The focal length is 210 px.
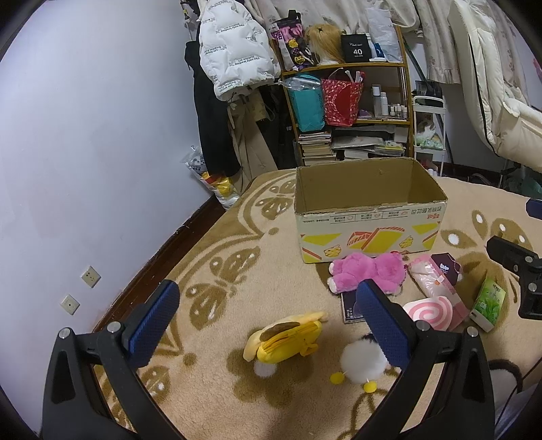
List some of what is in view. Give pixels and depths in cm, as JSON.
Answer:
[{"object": "rug", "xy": [220, 271], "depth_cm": 40.3}, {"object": "cardboard box", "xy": [369, 234], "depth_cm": 27.9}]

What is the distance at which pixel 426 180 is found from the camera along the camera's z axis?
0.286 m

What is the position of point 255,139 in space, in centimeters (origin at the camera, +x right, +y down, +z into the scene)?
(-7.1, -46.7, 113.4)

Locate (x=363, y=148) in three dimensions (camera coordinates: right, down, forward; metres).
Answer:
(0.551, -0.418, 1.060)

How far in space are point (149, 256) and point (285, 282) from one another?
1032 millimetres

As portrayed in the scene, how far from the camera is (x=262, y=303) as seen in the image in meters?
0.310

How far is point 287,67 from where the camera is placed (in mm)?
897

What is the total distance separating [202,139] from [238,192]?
15.67 inches

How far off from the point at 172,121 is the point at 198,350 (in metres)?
1.208

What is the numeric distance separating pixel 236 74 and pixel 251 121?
375 mm

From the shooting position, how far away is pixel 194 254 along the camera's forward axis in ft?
1.528

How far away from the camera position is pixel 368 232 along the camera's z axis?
278 millimetres

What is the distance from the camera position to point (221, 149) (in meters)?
1.079

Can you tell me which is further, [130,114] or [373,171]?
[130,114]

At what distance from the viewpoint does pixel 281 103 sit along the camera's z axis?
1.156m

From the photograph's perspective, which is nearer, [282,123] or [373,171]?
[373,171]

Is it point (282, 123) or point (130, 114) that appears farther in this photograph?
point (282, 123)

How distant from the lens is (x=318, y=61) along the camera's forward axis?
2.883ft
